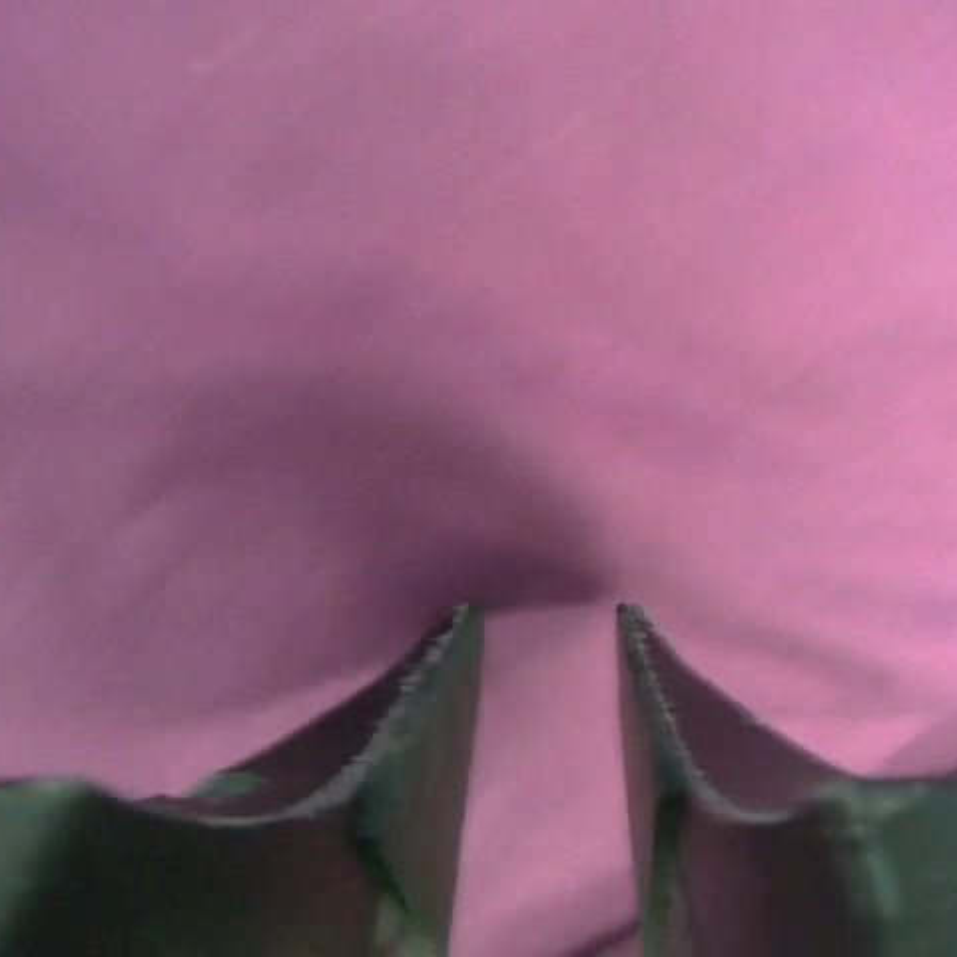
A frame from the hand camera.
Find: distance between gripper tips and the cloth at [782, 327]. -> 2.7 in
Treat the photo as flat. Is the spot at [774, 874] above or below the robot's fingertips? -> below
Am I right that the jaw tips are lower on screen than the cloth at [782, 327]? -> yes
